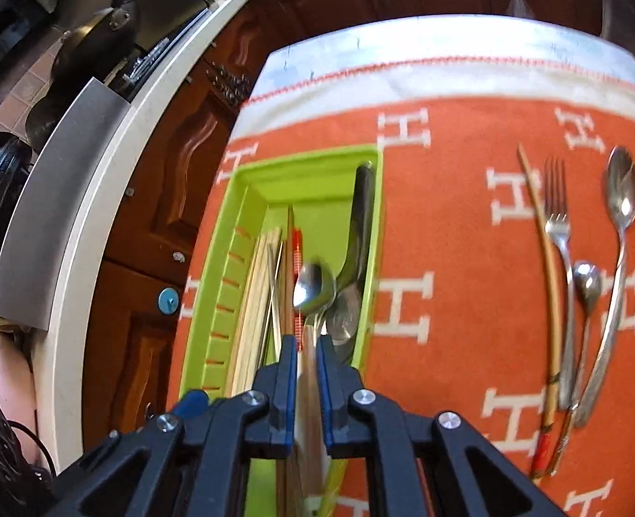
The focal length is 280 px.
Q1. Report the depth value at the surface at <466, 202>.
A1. Roughly 17.2cm.

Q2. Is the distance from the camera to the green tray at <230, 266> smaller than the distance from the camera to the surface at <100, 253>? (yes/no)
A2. Yes.

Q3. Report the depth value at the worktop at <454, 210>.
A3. Roughly 17.4cm.

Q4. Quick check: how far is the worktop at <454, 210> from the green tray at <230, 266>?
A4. Roughly 16.5cm.

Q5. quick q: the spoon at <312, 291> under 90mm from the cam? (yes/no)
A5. No.

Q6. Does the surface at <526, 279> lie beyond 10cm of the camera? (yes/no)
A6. Yes.

